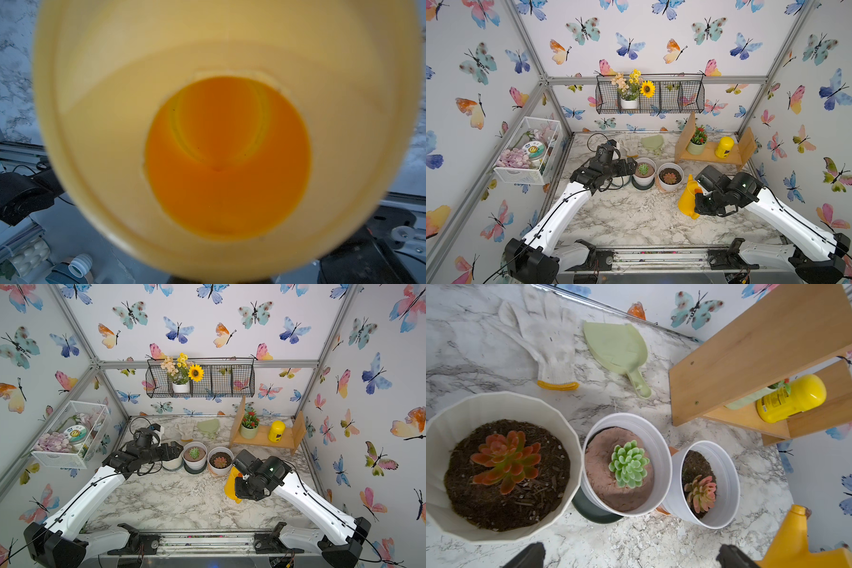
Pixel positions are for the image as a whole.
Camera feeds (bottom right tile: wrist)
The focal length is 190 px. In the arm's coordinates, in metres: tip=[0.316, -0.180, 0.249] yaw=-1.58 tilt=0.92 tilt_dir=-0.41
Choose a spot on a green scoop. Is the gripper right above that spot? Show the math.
Green scoop: pixel (615, 350)
Going straight down, the gripper lands at: (563, 531)
Error right in the picture ≈ 0.070 m
Error up in the picture ≈ 0.359 m
Picture right, in the arm's axes = (cos(yaw), sin(yaw)) = (cos(-1.58), sin(-1.58)) = (-0.009, -1.000)
Picture up, in the arm's axes = (-sin(yaw), cos(yaw)) = (1.000, -0.009)
Move = error right · picture right + error up · picture up = 0.070 · (-0.009, -1.000) + 0.359 · (1.000, -0.009) = (0.358, -0.073) m
Goal = tip + move = (0.316, -0.180) + (0.358, -0.073) = (0.674, -0.253) m
Length of the move = √(0.358² + (-0.073)²) = 0.365 m
Lined up (within 0.02 m)? 0.365 ≥ 0.02, so no
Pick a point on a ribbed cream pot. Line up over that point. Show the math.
Ribbed cream pot: pixel (428, 463)
Going straight down, the gripper lands at: (563, 531)
Error right in the picture ≈ -0.139 m
Error up in the picture ≈ 0.061 m
Picture right, in the arm's axes = (cos(yaw), sin(yaw)) = (cos(-1.58), sin(-1.58)) = (-0.009, -1.000)
Picture up, in the arm's axes = (-sin(yaw), cos(yaw)) = (1.000, -0.009)
Move = error right · picture right + error up · picture up = -0.139 · (-0.009, -1.000) + 0.061 · (1.000, -0.009) = (0.062, 0.138) m
Goal = tip + move = (0.316, -0.180) + (0.062, 0.138) = (0.378, -0.042) m
Length of the move = √(0.062² + 0.138²) = 0.151 m
Lined up before the move (within 0.02 m)? 0.151 ≥ 0.02, so no
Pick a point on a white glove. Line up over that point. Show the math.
White glove: pixel (547, 338)
Going straight down, the gripper lands at: (563, 531)
Error right in the picture ≈ -0.071 m
Error up in the picture ≈ 0.320 m
Picture right, in the arm's axes = (cos(yaw), sin(yaw)) = (cos(-1.58), sin(-1.58)) = (-0.009, -1.000)
Picture up, in the arm's axes = (-sin(yaw), cos(yaw)) = (1.000, -0.009)
Move = error right · picture right + error up · picture up = -0.071 · (-0.009, -1.000) + 0.320 · (1.000, -0.009) = (0.321, 0.068) m
Goal = tip + move = (0.316, -0.180) + (0.321, 0.068) = (0.637, -0.112) m
Length of the move = √(0.321² + 0.068²) = 0.328 m
Lined up before the move (within 0.02 m)? 0.328 ≥ 0.02, so no
